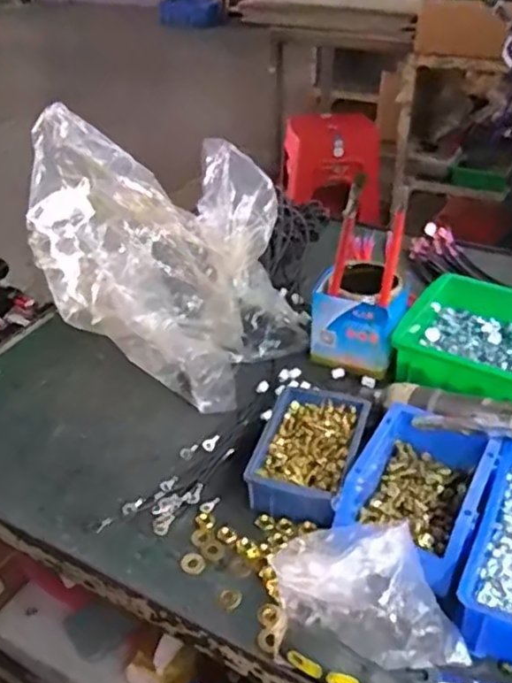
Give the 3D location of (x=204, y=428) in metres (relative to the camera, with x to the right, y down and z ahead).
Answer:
(-0.057, 0.096, 0.734)

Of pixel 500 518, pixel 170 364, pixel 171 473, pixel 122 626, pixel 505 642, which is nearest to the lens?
pixel 505 642

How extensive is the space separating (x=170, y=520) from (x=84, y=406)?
0.645 ft

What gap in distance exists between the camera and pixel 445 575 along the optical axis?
1.794 feet

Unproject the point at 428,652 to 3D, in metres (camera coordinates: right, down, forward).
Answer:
(0.133, 0.240, 0.516)

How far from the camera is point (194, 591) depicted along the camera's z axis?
1.901ft

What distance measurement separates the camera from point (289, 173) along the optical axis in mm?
2200

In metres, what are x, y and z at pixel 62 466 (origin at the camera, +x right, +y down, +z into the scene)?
(-0.209, 0.135, 0.708)

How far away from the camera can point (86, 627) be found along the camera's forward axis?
3.161 feet

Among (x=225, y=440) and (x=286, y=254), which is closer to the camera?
(x=225, y=440)

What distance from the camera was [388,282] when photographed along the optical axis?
0.742m

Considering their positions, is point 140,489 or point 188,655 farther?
point 188,655

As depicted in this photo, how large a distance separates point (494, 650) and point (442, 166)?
1.926 m

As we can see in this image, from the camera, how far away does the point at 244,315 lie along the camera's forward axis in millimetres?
848

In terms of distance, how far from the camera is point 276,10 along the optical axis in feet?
8.230

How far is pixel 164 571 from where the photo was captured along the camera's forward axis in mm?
596

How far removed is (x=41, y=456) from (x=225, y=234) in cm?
38.6

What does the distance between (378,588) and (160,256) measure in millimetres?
364

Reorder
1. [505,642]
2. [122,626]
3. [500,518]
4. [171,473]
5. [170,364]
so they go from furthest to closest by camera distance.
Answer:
[122,626] > [170,364] > [171,473] > [500,518] > [505,642]

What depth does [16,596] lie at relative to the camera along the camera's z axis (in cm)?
101.8

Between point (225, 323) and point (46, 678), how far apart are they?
22.13 inches

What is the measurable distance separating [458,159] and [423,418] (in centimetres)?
179.0

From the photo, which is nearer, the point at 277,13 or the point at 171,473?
the point at 171,473
